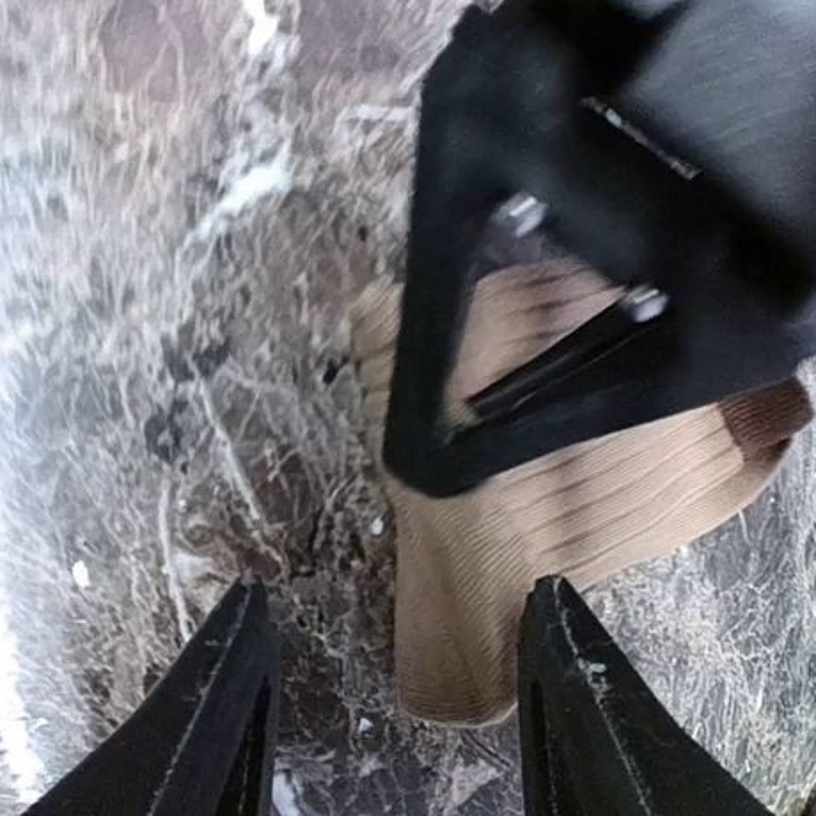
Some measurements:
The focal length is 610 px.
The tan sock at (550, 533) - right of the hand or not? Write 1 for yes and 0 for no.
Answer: 1
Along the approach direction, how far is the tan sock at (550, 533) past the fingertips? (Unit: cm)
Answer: About 5.7 centimetres.
